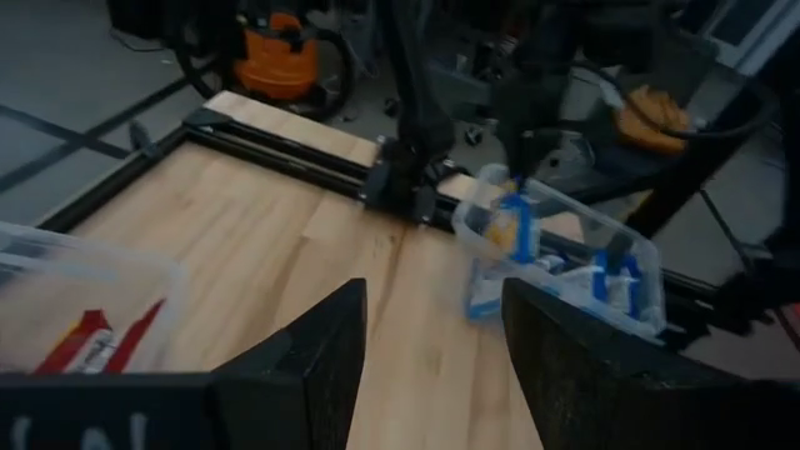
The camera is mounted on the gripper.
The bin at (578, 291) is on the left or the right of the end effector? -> Right.
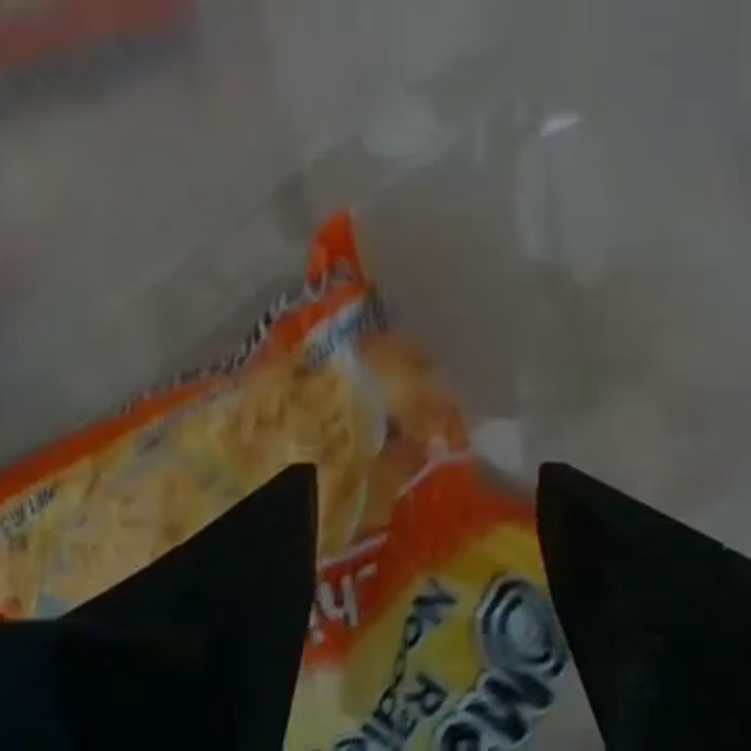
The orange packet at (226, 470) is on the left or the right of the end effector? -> Left.
